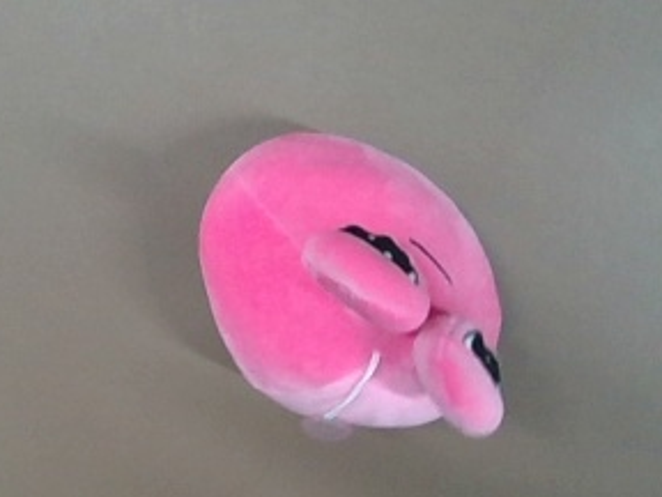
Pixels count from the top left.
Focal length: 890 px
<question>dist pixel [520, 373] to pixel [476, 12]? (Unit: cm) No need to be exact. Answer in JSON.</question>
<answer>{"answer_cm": 22}</answer>
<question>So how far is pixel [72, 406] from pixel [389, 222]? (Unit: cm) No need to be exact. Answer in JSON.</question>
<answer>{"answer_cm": 26}</answer>
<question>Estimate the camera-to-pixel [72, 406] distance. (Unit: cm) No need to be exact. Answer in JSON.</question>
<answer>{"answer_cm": 57}</answer>
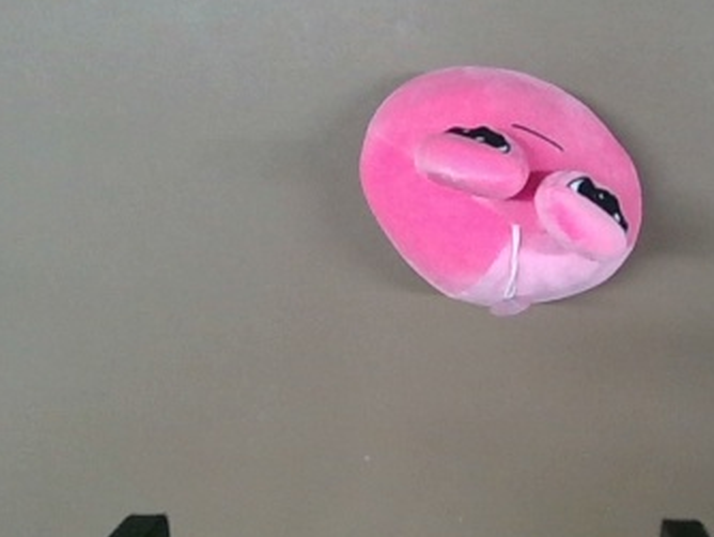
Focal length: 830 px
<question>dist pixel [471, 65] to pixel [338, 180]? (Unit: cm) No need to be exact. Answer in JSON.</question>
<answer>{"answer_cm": 13}</answer>
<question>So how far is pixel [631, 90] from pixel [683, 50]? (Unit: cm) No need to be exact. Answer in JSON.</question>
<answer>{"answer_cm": 4}</answer>
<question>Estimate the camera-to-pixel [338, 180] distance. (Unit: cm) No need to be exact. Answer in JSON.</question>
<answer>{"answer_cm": 61}</answer>
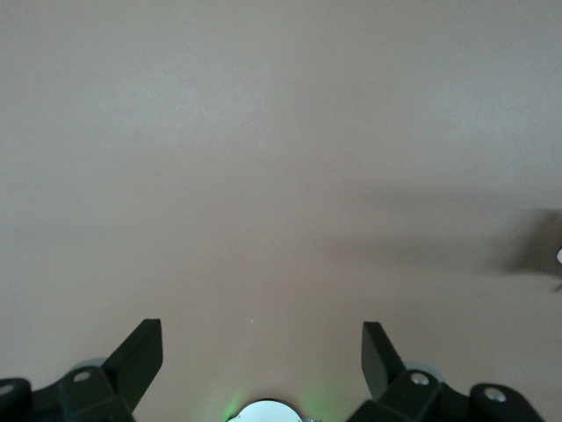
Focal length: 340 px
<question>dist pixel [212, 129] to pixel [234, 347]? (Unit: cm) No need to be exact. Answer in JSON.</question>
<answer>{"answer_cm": 41}</answer>
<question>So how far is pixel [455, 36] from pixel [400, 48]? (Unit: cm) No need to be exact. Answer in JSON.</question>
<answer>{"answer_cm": 8}</answer>
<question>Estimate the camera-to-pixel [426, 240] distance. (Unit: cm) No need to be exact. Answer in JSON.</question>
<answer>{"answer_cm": 59}</answer>
